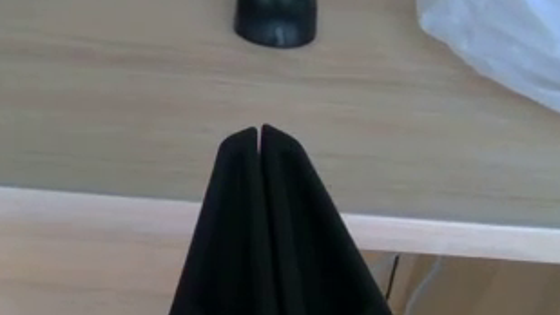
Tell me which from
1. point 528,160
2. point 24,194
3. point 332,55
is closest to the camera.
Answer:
point 24,194

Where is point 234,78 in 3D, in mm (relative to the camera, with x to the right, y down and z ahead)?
(-26, -43, 326)

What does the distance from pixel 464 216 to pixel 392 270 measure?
70.0 centimetres

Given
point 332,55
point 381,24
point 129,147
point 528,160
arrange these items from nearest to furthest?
1. point 129,147
2. point 528,160
3. point 332,55
4. point 381,24

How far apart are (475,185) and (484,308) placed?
0.51 meters

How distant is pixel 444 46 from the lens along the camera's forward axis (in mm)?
395

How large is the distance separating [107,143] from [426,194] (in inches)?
5.61

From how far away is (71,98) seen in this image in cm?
29.1

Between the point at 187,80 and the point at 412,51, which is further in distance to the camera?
the point at 412,51

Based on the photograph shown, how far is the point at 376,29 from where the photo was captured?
40.4cm

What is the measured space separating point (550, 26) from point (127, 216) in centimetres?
23.3

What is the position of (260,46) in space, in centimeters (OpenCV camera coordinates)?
(-1.4, -6.8, 36.5)

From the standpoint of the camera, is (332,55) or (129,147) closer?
(129,147)

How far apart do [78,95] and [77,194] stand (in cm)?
8.0

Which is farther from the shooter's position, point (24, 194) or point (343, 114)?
point (343, 114)

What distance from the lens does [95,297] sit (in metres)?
0.97

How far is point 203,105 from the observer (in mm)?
299

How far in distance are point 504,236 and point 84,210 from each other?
0.565 ft

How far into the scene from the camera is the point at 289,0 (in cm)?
36.8

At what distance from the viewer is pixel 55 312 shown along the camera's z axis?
98.7 centimetres

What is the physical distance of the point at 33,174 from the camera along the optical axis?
0.781 ft

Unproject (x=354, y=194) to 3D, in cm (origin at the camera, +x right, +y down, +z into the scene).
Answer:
(3.0, 1.6, 25.5)

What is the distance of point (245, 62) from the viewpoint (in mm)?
344
